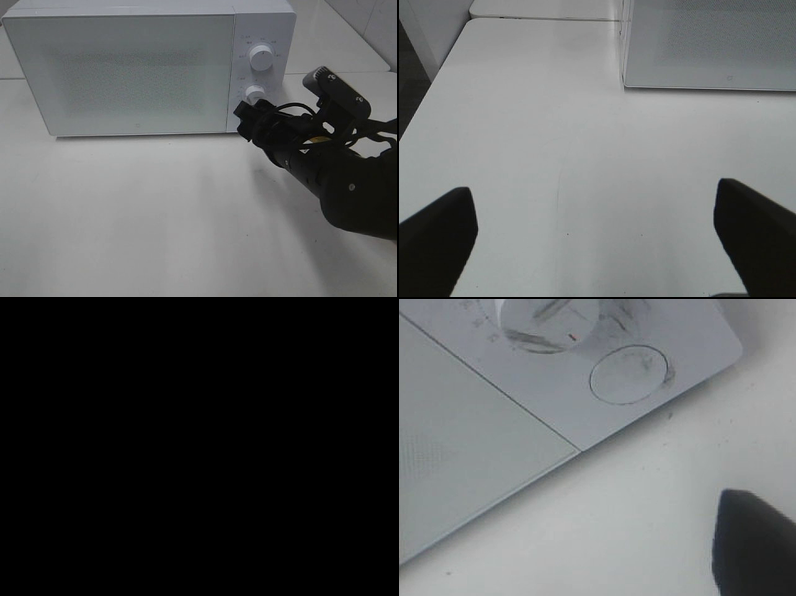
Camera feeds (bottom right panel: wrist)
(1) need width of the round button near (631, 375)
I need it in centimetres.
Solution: 3.5 centimetres
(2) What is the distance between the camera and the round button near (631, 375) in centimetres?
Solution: 24.2 centimetres
